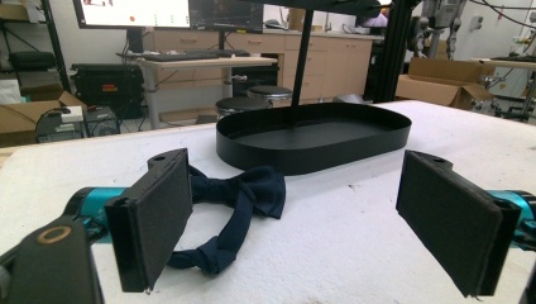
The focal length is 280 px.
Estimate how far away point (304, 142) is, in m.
0.381
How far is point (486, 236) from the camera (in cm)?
6.4
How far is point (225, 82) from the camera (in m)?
2.032
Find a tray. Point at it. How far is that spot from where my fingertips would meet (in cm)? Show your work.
Where the fingertips would meet: at (291, 170), depth ≈ 11.4 cm
Tray: at (306, 138), depth ≈ 39.6 cm
Forward = object depth − fingertip depth = 39.6 − 11.4 = 28.2 cm
Right of the fingertips ≈ 4.6 cm
Down from the fingertips ≈ -2.7 cm
Distance = √(forward² + right² + down²) = √(28.2² + 4.6² + (-2.7)²) = 28.7 cm
